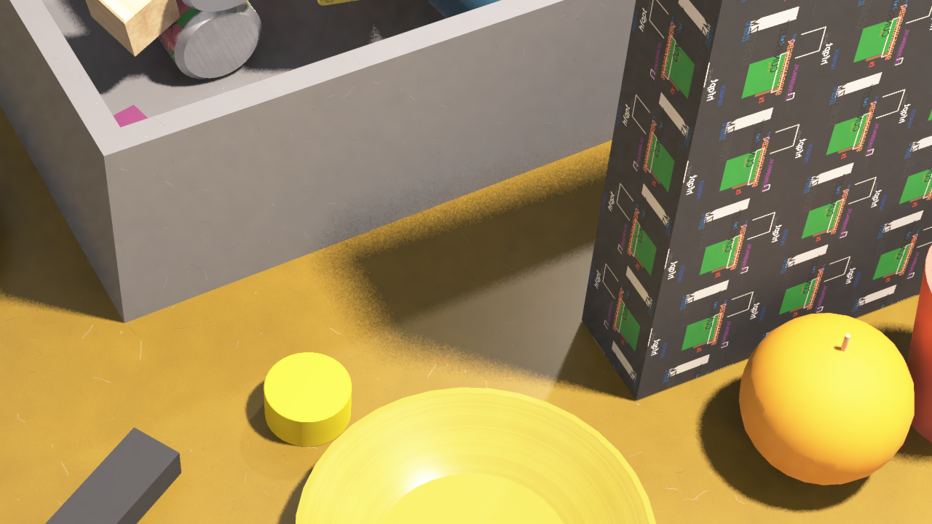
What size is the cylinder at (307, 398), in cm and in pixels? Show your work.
Actual size ≈ 4.6 cm
Edges: (307, 352), (307, 445)
Apparent size = 445 - 352 = 93 px
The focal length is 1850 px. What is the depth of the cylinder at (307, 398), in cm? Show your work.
Depth = focal length * actual size / apparent size = 1850 * 4.6 / 93 = 91.5 cm
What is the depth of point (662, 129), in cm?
80.1
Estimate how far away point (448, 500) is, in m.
0.87
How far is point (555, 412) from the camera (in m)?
0.88
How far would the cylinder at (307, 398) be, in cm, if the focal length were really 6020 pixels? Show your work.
Depth = focal length * actual size / apparent size = 6020 * 4.6 / 93 = 297.8 cm
